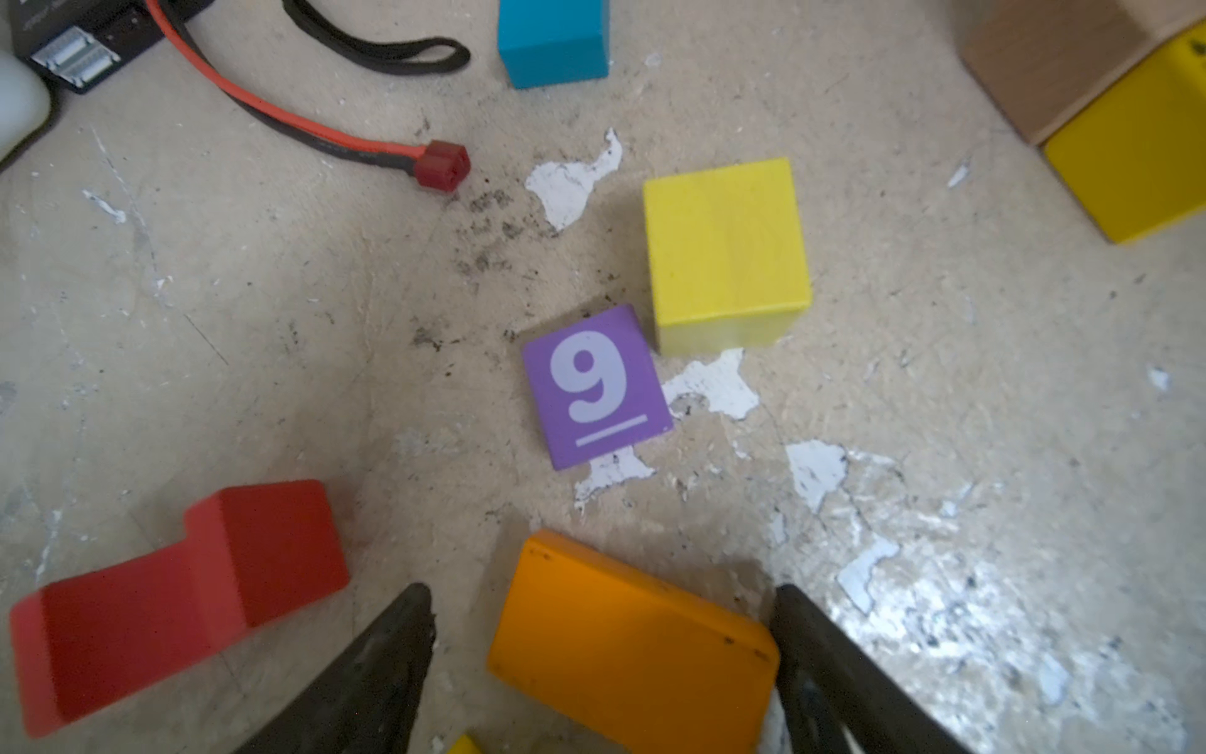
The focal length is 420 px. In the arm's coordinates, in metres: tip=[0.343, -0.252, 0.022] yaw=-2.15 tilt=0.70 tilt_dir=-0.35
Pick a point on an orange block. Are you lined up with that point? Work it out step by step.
Orange block: at (632, 645)
Going straight down, the gripper lands at: (596, 616)
Gap right in the picture: about 0.008 m
Gap up in the picture: about -0.003 m
Picture right, in the arm's axes = (cos(yaw), sin(yaw)) = (cos(-2.15), sin(-2.15)) = (-0.547, -0.837)
Picture up, in the arm's axes = (-sin(yaw), cos(yaw)) = (0.837, -0.547)
Move = gap right * picture right + gap up * picture up = 0.008 * (-0.547, -0.837) + (-0.003) * (0.837, -0.547) = (-0.007, -0.005) m
Goal = tip + move = (0.343, -0.252) + (-0.007, -0.005) = (0.336, -0.257) m
Length of the move = sqrt((-0.007)^2 + (-0.005)^2) = 0.009 m
Lined up (within 0.02 m)? 0.009 < 0.02, so yes
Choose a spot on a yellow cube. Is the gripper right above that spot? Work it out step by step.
Yellow cube: at (723, 256)
Going straight down, the gripper lands at: (596, 616)
Gap right in the picture: about 0.029 m
Gap up in the picture: about 0.068 m
Picture right, in the arm's axes = (cos(yaw), sin(yaw)) = (cos(-2.15), sin(-2.15)) = (-0.547, -0.837)
Picture up, in the arm's axes = (-sin(yaw), cos(yaw)) = (0.837, -0.547)
Move = gap right * picture right + gap up * picture up = 0.029 * (-0.547, -0.837) + 0.068 * (0.837, -0.547) = (0.041, -0.061) m
Goal = tip + move = (0.343, -0.252) + (0.041, -0.061) = (0.384, -0.313) m
Length of the move = sqrt(0.041^2 + (-0.061)^2) = 0.073 m
Lined up (within 0.02 m)? 0.073 >= 0.02, so no
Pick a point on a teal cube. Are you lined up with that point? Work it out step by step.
Teal cube: at (554, 39)
Going straight down, the gripper lands at: (596, 616)
Gap right in the picture: about -0.009 m
Gap up in the picture: about 0.138 m
Picture right, in the arm's axes = (cos(yaw), sin(yaw)) = (cos(-2.15), sin(-2.15)) = (-0.547, -0.837)
Picture up, in the arm's axes = (-sin(yaw), cos(yaw)) = (0.837, -0.547)
Move = gap right * picture right + gap up * picture up = -0.009 * (-0.547, -0.837) + 0.138 * (0.837, -0.547) = (0.120, -0.068) m
Goal = tip + move = (0.343, -0.252) + (0.120, -0.068) = (0.463, -0.320) m
Length of the move = sqrt(0.120^2 + (-0.068)^2) = 0.138 m
Lined up (within 0.02 m)? 0.138 >= 0.02, so no
